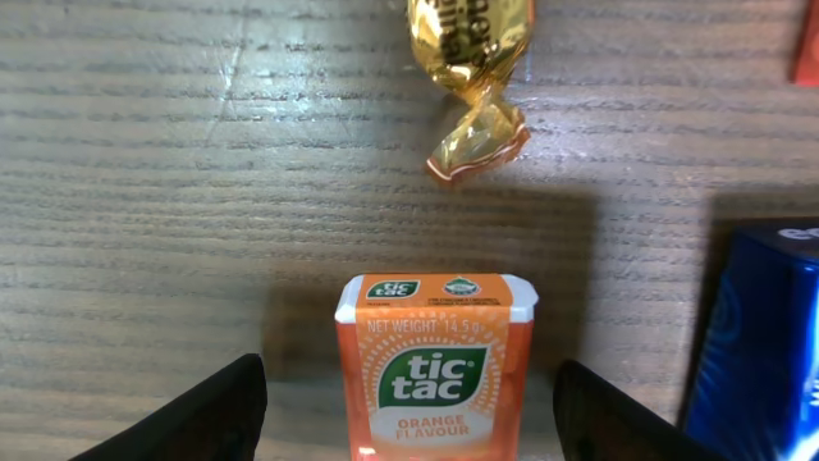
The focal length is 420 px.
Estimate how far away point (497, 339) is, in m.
0.074
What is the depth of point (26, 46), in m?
0.077
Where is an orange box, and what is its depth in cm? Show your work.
Location: (433, 327)
Edge pixels: (343, 367), (526, 367)
Apparent size = 526 − 343 = 183 px
True size ≈ 3.4 cm
Distance = focal length × true size ÷ apparent size = 420 × 3.4 ÷ 183 = 7.8 cm
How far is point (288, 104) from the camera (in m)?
0.079
